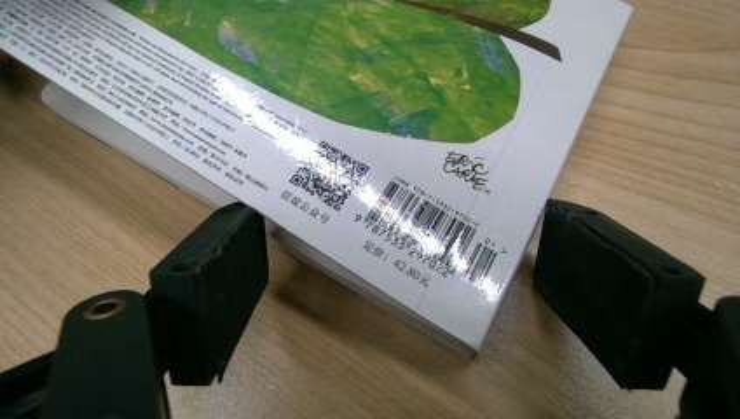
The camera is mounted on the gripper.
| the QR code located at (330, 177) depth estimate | 9.7 cm |
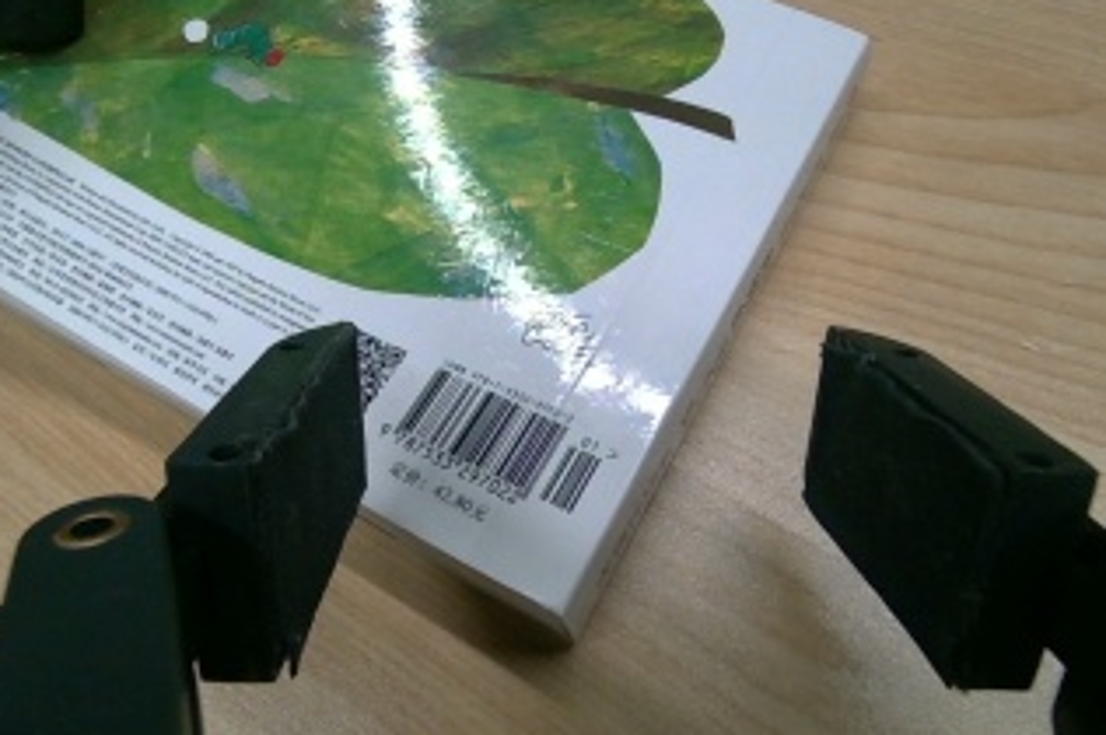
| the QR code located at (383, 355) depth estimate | 11.7 cm |
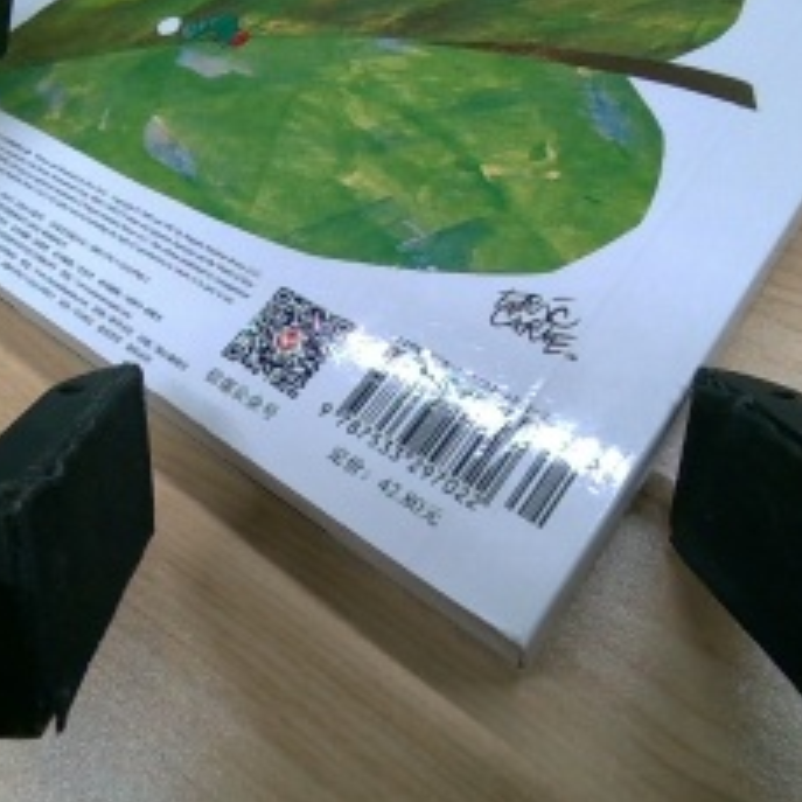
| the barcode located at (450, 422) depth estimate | 9.2 cm |
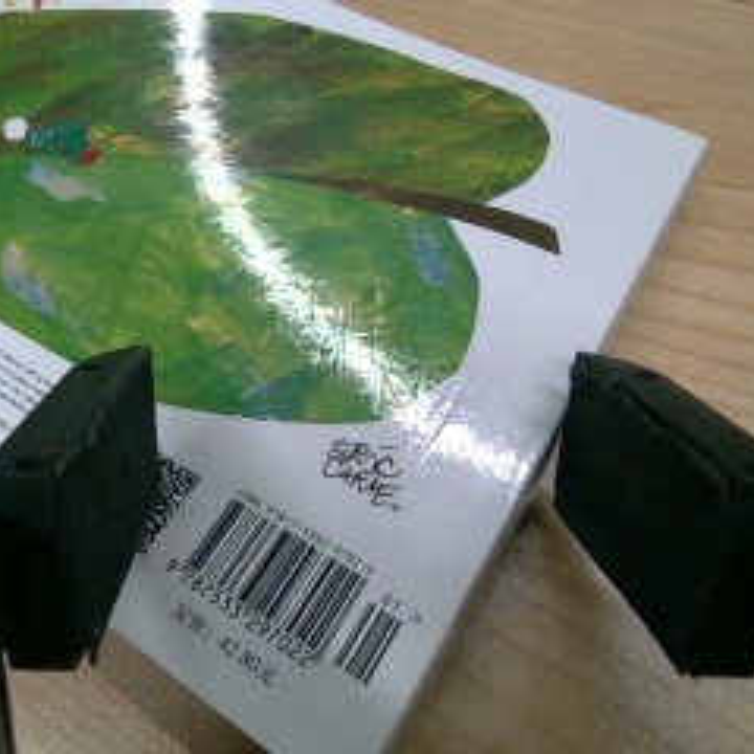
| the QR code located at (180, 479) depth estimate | 9.6 cm |
